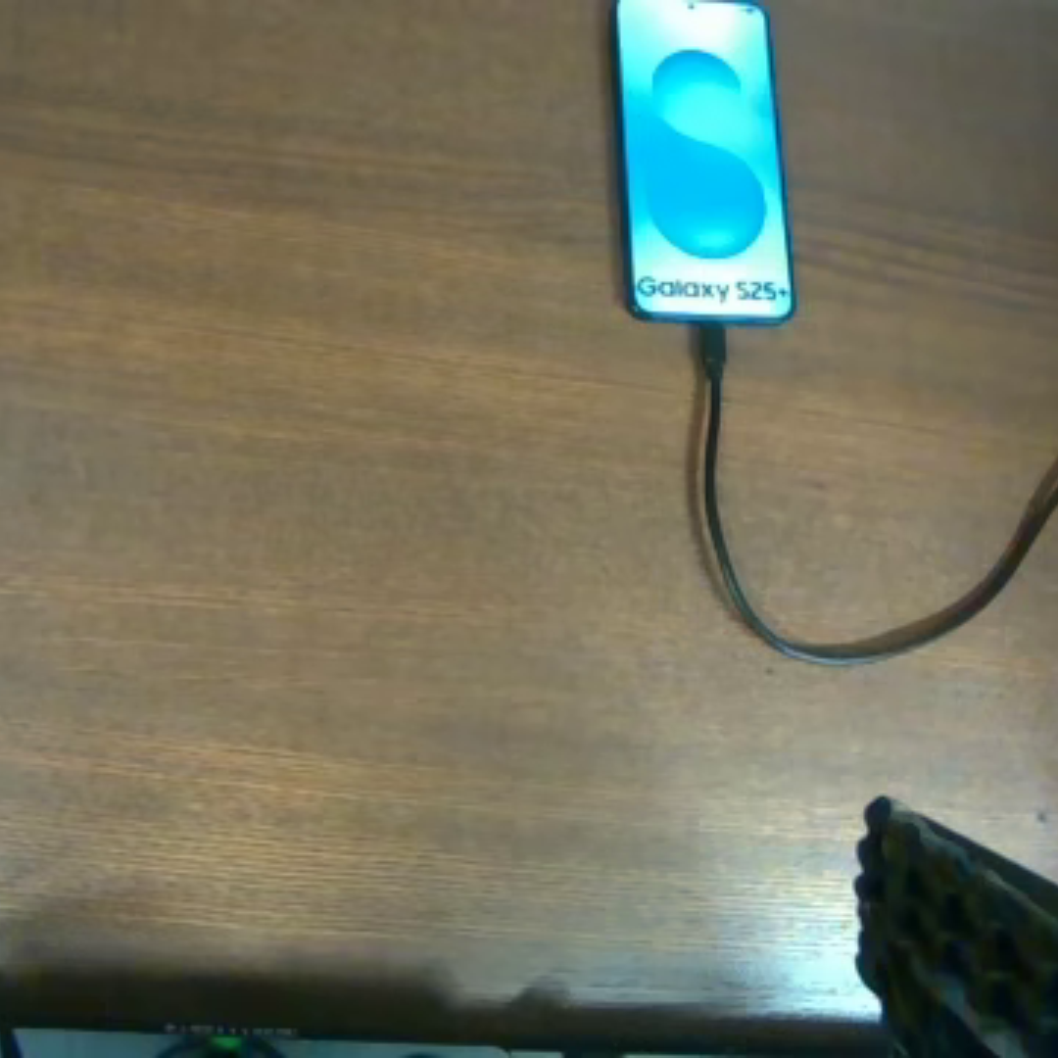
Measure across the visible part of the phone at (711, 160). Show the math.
True size ≈ 7.5 cm
Opposite edges: (622, 165), (781, 157)
Size in pixels = √((781 − 622)² + (165 − 157)²) = 159 px
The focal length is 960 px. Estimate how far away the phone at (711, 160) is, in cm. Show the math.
Depth = focal length × true size ÷ size in pixels = 960 × 7.5 ÷ 159 = 45.3 cm
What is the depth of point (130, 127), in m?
0.399
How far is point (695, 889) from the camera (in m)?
0.378
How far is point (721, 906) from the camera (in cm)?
37.8
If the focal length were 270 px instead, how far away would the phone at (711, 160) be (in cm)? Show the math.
Depth = focal length × true size ÷ size in pixels = 270 × 7.5 ÷ 159 = 12.7 cm
